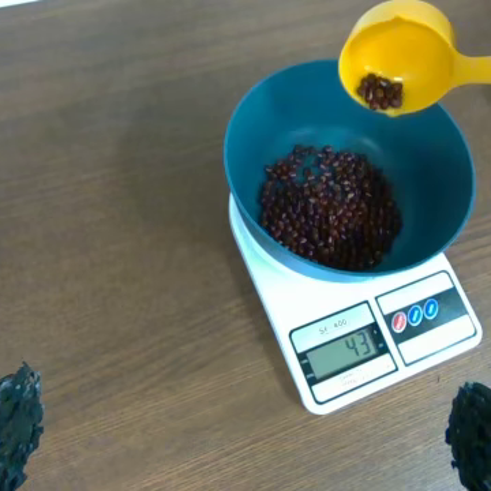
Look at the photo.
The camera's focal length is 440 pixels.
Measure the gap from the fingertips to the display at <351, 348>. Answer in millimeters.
246 millimeters
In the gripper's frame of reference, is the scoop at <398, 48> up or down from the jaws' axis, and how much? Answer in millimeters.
up: 63 millimeters
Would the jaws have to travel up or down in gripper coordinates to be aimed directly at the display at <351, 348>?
down
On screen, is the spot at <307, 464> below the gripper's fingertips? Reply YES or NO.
YES
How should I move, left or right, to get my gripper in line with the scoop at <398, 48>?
right
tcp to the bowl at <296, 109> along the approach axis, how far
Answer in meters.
0.291 meters
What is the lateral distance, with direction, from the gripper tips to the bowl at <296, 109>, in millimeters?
right: 34 millimeters
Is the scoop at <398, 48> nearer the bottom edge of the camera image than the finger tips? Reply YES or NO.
NO
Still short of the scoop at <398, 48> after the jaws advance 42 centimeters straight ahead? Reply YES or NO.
NO
